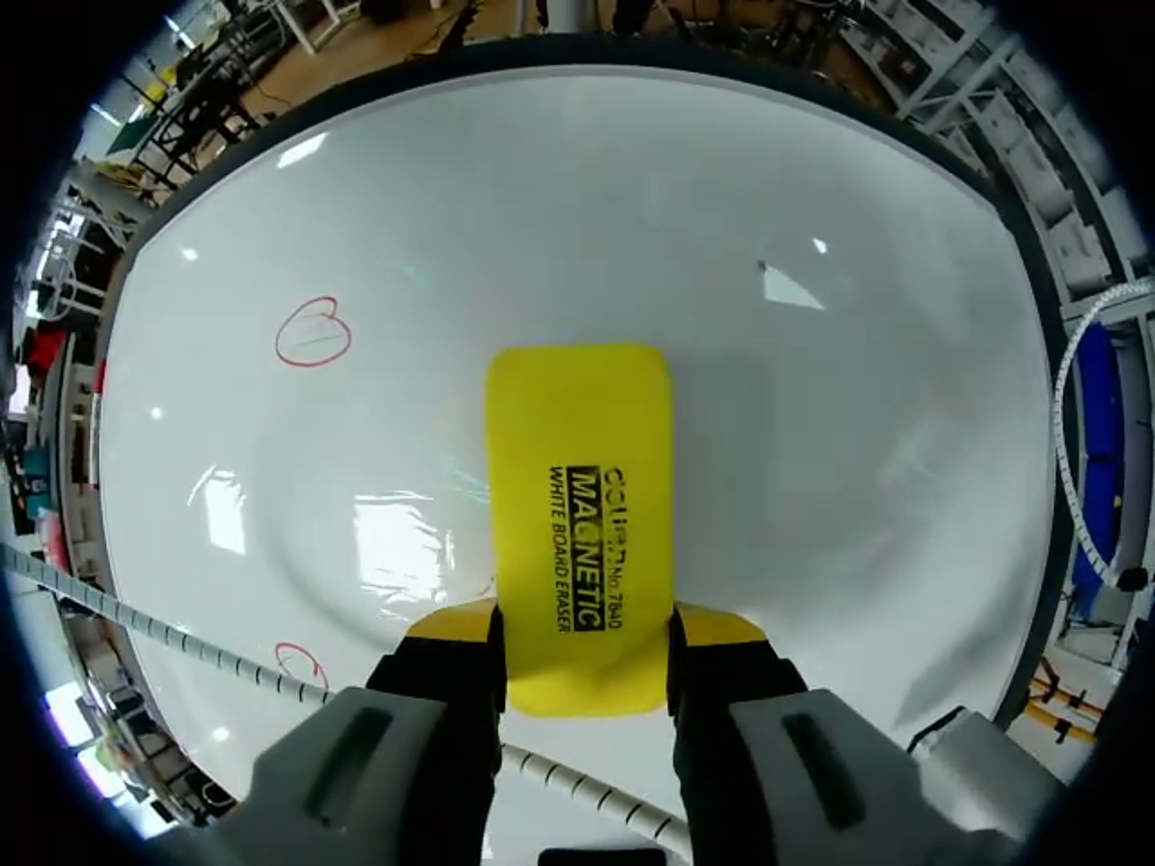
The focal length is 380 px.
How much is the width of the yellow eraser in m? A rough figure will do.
0.04 m

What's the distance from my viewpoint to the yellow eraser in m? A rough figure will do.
0.09 m

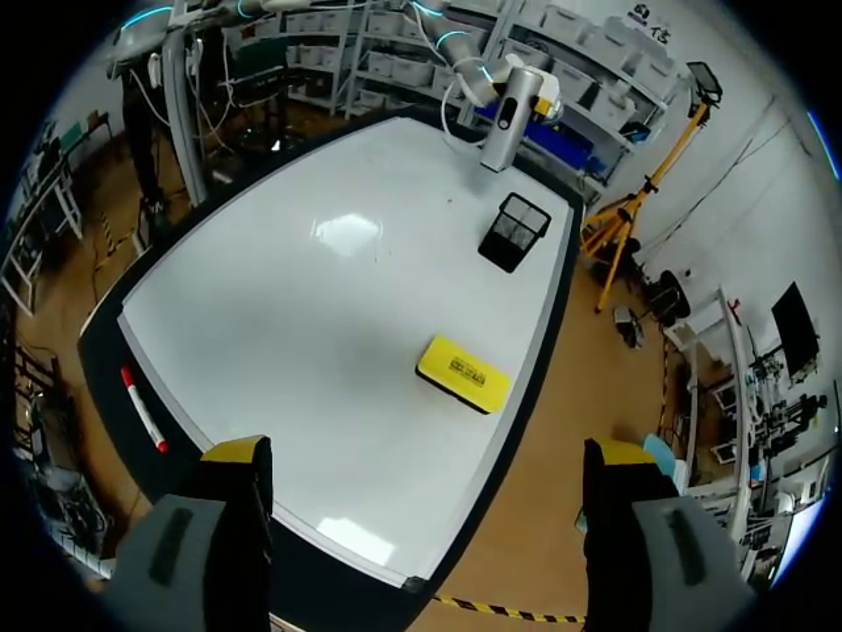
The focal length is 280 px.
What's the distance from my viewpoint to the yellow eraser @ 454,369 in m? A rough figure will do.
0.31 m

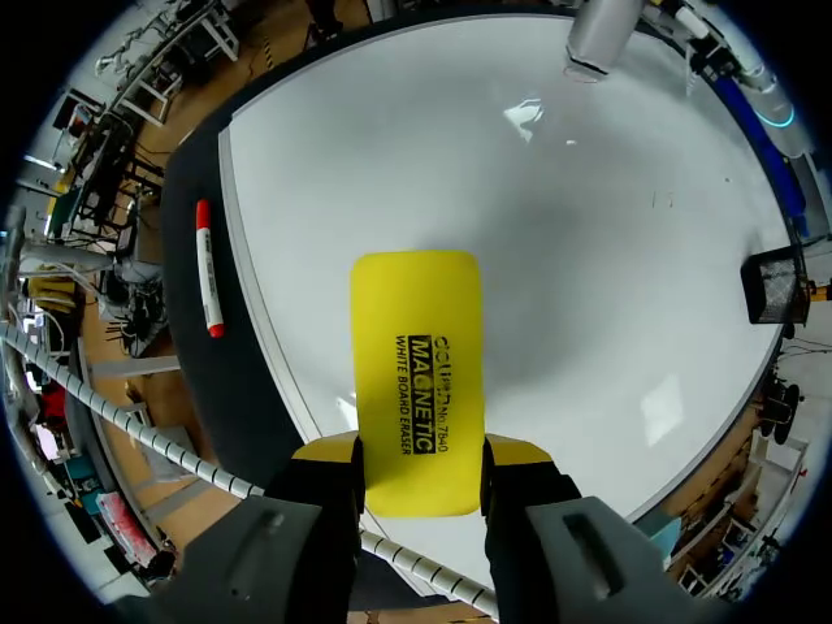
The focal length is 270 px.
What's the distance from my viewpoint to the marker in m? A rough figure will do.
0.19 m

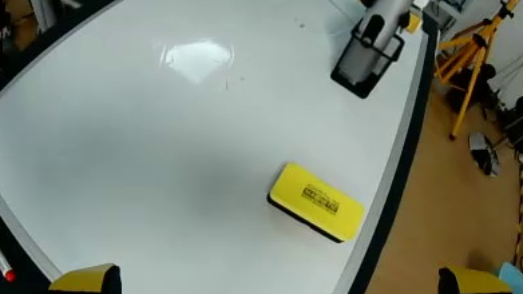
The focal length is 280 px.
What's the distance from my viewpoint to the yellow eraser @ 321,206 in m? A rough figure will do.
0.31 m

